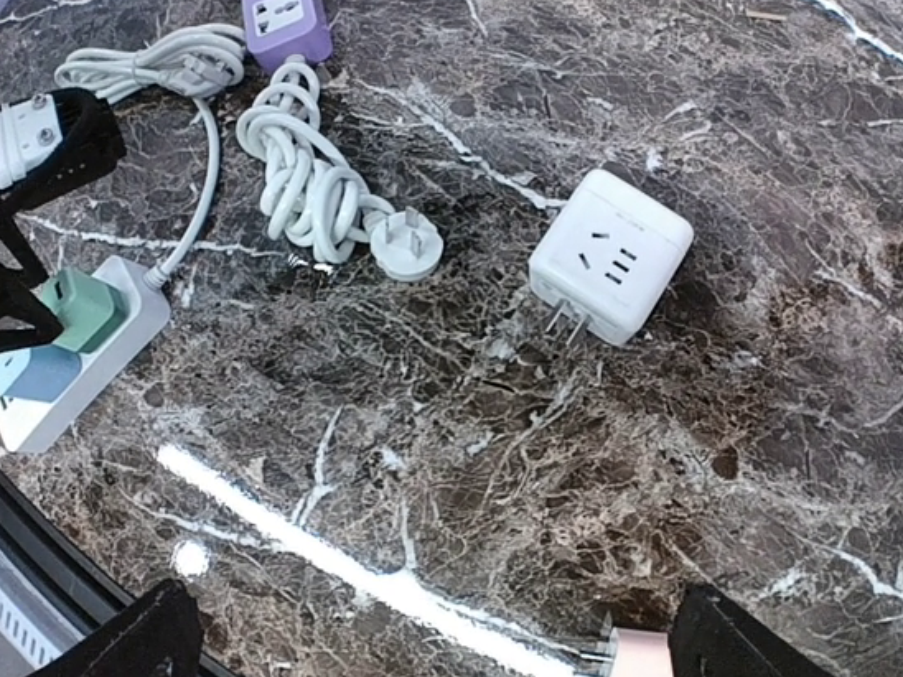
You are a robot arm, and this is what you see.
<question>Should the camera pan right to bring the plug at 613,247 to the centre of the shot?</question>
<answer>yes</answer>
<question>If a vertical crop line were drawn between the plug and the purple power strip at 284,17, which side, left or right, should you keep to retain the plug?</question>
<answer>right</answer>
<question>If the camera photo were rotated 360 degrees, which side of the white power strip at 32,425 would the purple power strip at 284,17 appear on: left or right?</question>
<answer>right</answer>
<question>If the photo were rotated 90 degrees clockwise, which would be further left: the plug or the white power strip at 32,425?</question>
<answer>the white power strip</answer>
